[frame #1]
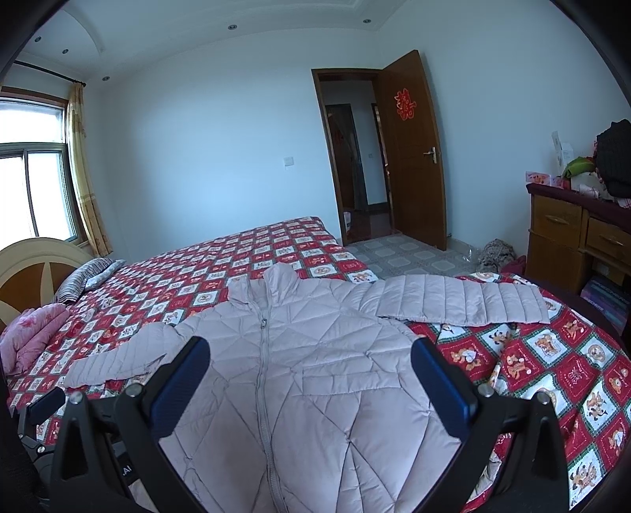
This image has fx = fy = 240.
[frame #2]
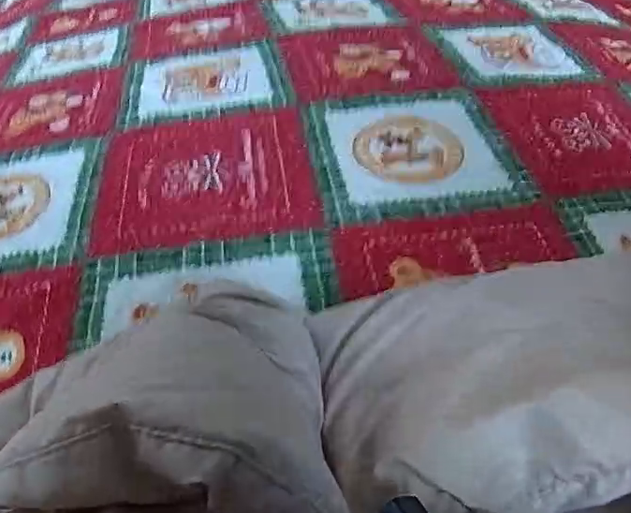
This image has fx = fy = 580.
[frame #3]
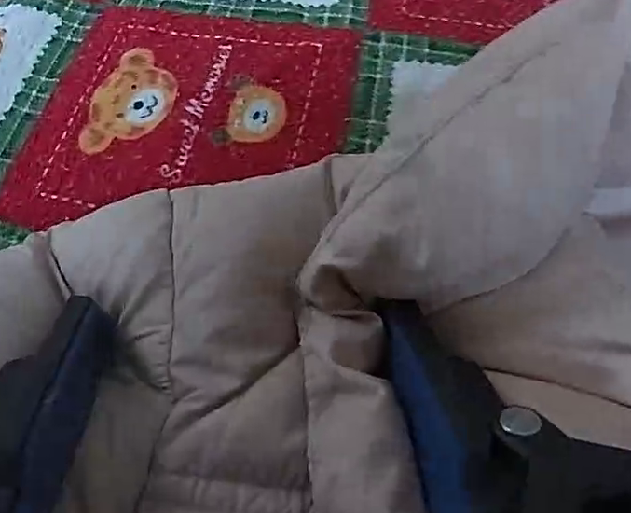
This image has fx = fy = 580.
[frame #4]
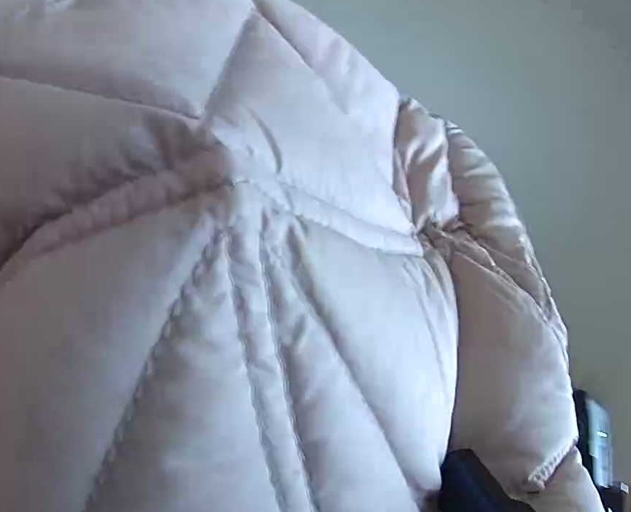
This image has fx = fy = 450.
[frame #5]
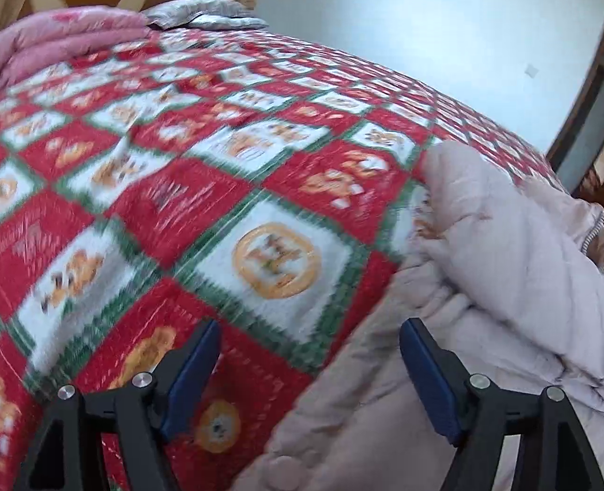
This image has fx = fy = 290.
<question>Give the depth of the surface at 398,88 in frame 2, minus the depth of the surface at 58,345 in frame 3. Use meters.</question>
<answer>0.21 metres</answer>
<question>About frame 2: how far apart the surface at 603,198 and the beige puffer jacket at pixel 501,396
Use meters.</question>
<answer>Approximately 0.15 metres</answer>
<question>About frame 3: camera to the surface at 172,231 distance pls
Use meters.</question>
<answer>Approximately 0.12 metres</answer>
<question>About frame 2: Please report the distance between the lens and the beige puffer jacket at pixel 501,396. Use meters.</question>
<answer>Approximately 0.11 metres</answer>
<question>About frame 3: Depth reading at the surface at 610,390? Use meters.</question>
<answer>Approximately 0.10 metres</answer>
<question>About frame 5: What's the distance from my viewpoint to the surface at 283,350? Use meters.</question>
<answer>Approximately 0.13 metres</answer>
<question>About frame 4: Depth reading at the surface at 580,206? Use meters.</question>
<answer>Approximately 1.52 metres</answer>
